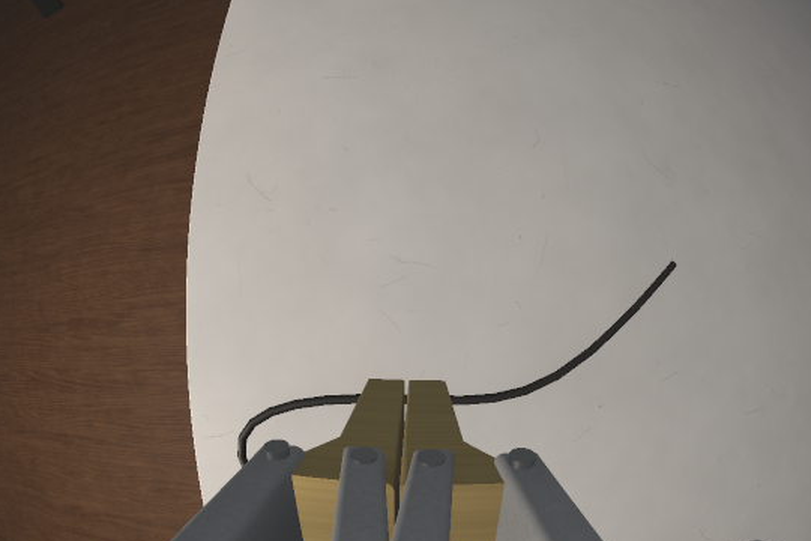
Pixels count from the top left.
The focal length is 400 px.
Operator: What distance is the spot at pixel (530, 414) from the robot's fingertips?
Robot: about 6.2 inches
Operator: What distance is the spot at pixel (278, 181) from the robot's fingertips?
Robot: about 8.3 inches
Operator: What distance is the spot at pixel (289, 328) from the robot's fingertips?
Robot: about 6.2 inches
